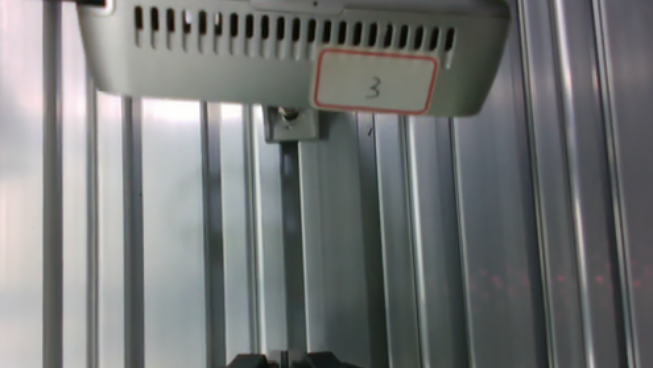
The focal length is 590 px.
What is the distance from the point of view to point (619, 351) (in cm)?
29.5

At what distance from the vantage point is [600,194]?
0.997ft

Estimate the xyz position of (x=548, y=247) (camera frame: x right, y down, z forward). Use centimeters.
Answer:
(10.9, 3.1, 30.0)

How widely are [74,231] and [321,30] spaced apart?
22.3cm

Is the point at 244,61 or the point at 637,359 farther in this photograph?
the point at 637,359

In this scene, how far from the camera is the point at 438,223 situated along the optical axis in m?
0.30

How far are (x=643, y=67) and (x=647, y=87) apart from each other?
0.01 m

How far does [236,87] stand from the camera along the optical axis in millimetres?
119

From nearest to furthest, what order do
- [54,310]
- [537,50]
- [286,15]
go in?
[286,15], [54,310], [537,50]

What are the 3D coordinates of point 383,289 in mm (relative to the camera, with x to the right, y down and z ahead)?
(28, 52, 294)

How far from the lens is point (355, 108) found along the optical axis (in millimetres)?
124

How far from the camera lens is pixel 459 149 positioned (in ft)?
1.00

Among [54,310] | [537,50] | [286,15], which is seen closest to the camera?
[286,15]

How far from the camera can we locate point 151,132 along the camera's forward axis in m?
0.30

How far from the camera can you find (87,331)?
285 mm

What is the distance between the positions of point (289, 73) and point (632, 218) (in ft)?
0.81

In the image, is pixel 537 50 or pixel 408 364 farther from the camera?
pixel 537 50

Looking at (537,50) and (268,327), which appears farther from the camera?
(537,50)

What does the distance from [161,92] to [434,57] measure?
0.178 feet

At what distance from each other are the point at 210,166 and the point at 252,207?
0.03 metres

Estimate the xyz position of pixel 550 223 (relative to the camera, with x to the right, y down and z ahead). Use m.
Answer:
(0.110, 0.020, 0.301)

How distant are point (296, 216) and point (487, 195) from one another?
9.6 cm

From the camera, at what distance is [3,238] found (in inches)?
11.35
